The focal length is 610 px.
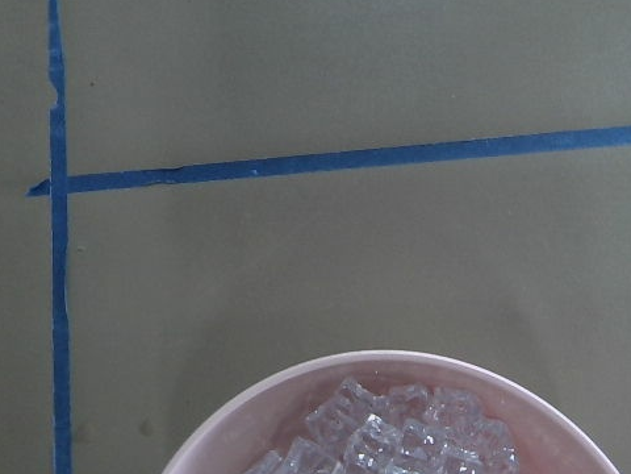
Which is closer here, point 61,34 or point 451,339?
point 451,339

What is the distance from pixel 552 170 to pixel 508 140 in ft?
0.10

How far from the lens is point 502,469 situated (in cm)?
28.0

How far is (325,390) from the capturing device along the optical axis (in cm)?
28.5

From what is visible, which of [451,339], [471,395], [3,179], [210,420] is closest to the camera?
[210,420]

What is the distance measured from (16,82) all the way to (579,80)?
0.32m

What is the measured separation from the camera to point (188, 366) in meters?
0.34

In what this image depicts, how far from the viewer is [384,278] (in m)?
0.33

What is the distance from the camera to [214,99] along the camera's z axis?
1.142 feet

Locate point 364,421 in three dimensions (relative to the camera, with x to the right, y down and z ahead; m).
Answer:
(0.023, 0.086, 0.285)

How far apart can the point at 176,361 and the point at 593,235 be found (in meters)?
0.24

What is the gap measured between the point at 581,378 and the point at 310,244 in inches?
6.27

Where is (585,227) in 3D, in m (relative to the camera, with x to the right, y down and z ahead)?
(0.144, -0.005, 0.321)

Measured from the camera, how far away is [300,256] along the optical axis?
0.34 meters

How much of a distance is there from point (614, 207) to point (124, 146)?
27.4cm

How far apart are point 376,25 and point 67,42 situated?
18.2 centimetres

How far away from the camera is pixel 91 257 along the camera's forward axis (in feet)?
1.15

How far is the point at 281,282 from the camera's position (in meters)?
0.34

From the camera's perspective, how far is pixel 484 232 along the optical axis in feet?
1.07

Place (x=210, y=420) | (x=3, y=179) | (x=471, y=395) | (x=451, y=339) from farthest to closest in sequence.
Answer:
(x=3, y=179) → (x=451, y=339) → (x=471, y=395) → (x=210, y=420)

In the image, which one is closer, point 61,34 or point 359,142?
point 359,142

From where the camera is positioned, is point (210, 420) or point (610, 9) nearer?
point (210, 420)

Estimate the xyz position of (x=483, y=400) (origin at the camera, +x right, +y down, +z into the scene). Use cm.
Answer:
(7.4, 7.3, 27.0)
